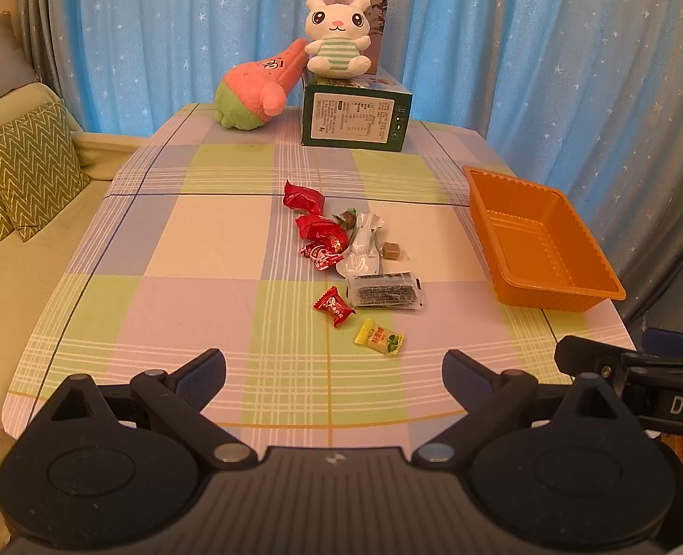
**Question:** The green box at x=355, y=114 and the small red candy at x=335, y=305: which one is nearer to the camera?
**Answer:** the small red candy

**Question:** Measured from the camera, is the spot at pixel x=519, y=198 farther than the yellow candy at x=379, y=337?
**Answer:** yes

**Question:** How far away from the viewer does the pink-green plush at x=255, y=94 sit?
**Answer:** roughly 0.598m

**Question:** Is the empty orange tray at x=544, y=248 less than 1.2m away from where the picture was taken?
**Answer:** yes

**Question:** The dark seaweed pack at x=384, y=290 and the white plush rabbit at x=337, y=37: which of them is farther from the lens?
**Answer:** the white plush rabbit

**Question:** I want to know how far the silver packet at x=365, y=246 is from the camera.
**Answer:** roughly 0.427m

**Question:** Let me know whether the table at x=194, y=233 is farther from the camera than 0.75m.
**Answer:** no

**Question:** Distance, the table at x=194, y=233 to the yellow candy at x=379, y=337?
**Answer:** roughly 0.275m

